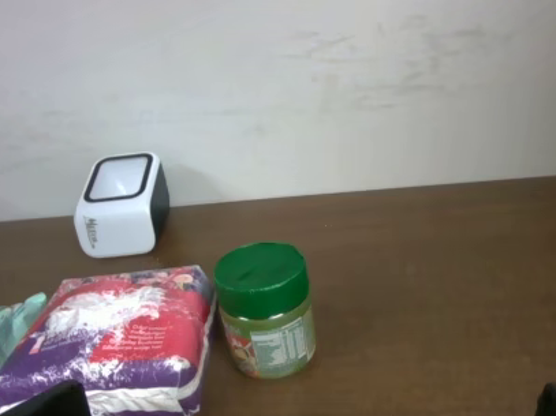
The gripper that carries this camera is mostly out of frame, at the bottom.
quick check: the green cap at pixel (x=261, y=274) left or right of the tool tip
left
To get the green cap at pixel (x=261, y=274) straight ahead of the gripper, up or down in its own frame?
down
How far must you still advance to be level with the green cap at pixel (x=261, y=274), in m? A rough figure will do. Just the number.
0.20
